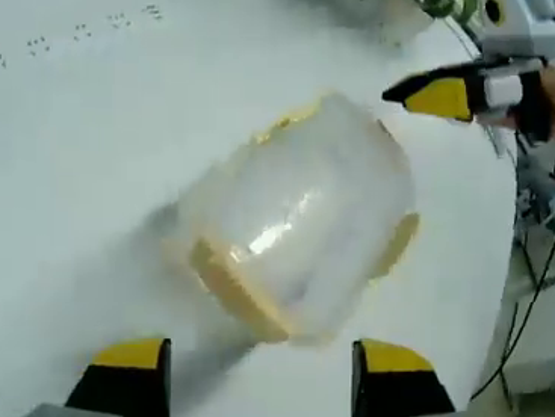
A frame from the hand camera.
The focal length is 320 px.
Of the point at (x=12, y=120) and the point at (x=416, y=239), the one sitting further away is the point at (x=416, y=239).
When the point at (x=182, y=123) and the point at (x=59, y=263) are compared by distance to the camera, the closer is the point at (x=59, y=263).
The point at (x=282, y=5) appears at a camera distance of 0.388 m.
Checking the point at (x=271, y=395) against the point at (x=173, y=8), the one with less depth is the point at (x=271, y=395).
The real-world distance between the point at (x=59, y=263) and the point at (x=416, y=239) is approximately 0.346 m.
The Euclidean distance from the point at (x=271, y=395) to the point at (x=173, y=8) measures 0.376 m.
